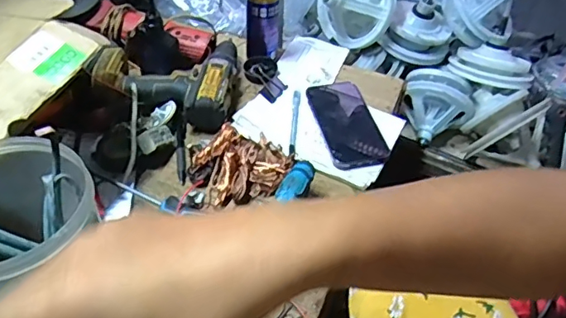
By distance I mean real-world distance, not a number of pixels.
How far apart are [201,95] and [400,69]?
1.321 ft

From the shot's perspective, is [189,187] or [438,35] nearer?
[189,187]

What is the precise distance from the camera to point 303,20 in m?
1.013

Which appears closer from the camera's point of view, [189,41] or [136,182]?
[136,182]

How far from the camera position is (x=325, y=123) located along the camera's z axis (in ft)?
2.431

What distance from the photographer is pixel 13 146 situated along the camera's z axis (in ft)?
1.533

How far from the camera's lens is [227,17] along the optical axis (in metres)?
0.980

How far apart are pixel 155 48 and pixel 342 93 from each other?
0.929 feet

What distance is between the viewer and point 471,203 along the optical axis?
11.00 inches

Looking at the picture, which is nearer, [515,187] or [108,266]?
[108,266]

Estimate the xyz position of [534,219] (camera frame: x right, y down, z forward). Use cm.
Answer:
(13.5, 3.2, 28.3)

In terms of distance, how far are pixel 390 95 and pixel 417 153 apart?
6.00 inches

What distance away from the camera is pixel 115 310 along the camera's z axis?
0.210 metres

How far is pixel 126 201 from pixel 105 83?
0.177m

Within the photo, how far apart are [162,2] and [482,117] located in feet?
1.993

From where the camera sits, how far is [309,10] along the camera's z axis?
1002mm

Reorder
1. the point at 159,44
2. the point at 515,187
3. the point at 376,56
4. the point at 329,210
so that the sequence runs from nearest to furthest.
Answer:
the point at 329,210, the point at 515,187, the point at 159,44, the point at 376,56

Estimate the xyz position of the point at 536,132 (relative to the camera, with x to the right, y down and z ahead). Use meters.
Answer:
(0.421, -0.044, 0.864)

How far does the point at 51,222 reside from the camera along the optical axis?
16.84 inches

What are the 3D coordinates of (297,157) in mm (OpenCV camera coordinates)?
(20, -3, 702)

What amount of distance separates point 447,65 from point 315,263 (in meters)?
0.776

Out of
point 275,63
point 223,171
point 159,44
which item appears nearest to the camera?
point 223,171

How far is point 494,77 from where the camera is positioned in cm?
88.6
